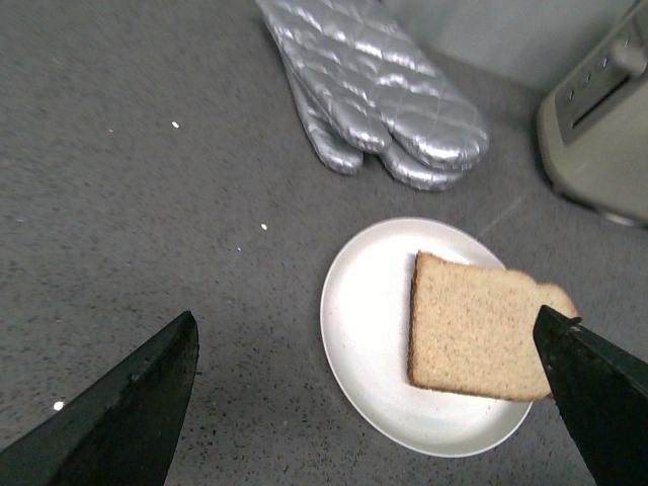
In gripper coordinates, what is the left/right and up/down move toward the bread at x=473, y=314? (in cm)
Right by 11.0 cm, down by 14.0 cm
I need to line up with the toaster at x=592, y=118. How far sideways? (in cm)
Right by 25.0 cm
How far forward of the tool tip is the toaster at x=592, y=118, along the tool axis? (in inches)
12.5 in
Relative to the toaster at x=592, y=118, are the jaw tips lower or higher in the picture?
Lower
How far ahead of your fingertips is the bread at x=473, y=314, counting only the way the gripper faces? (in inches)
6.9 in
